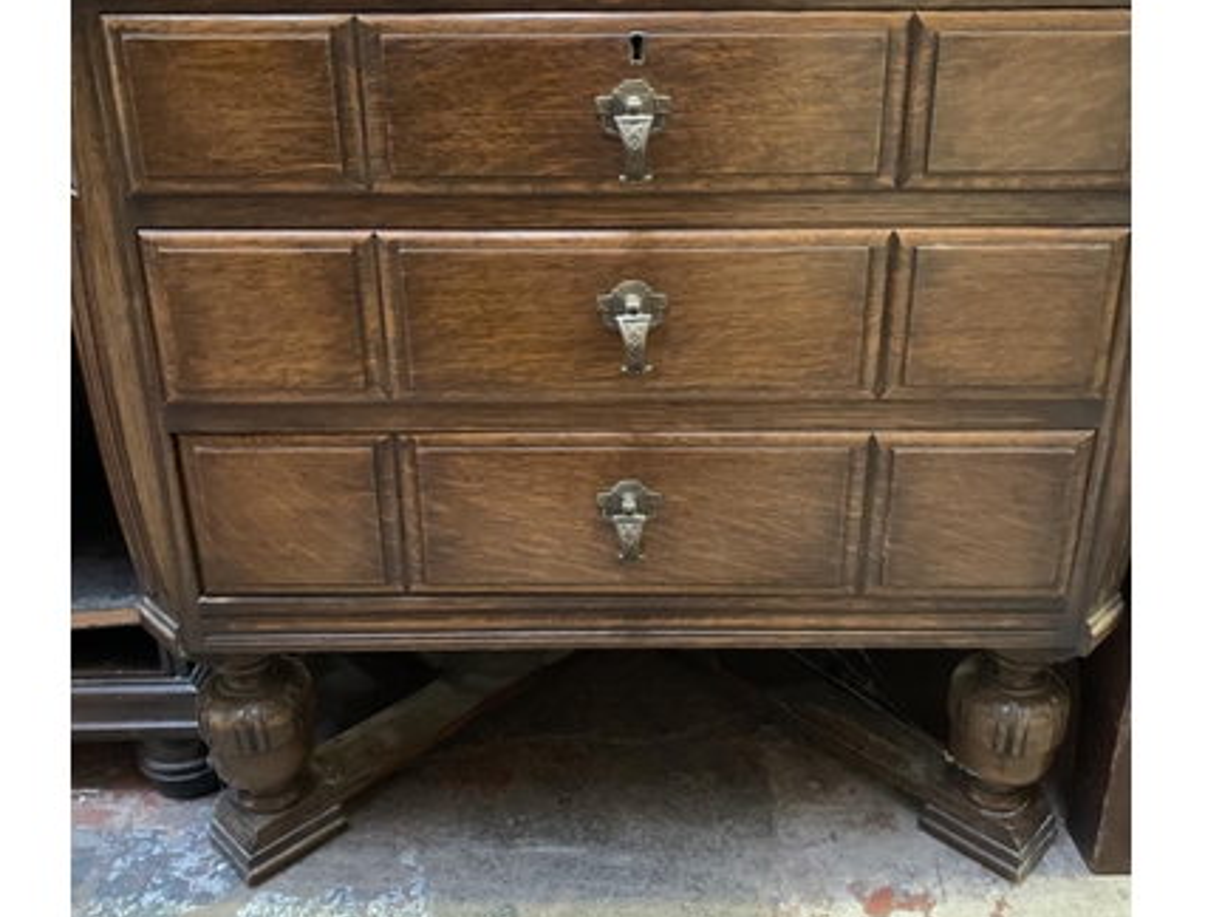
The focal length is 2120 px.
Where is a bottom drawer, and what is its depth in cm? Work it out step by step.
Position in the image: (640, 516)
Opposite edges: (190, 516), (1081, 516)
Size in pixels = 1081 - 190 = 891 px
Physical size: about 68.9 cm
Depth = focal length * physical size / size in pixels = 2120 * 68.9 / 891 = 163.9 cm
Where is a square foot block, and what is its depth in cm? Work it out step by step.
Position in the image: (272, 833)
Opposite edges: (216, 844), (346, 819)
Size in pixels = sqrt((346 - 216)^2 + (844 - 819)^2) = 132 px
Physical size: about 11.6 cm
Depth = focal length * physical size / size in pixels = 2120 * 11.6 / 132 = 186.3 cm
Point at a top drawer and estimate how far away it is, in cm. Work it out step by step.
Position in the image: (615, 106)
Opposite edges: (123, 106), (1124, 97)
Size in pixels = sqrt((1124 - 123)^2 + (106 - 97)^2) = 1001 px
Physical size: about 71.0 cm
Depth = focal length * physical size / size in pixels = 2120 * 71.0 / 1001 = 150.4 cm
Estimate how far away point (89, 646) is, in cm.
192.7
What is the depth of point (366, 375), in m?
1.592
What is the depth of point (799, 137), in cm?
151.3
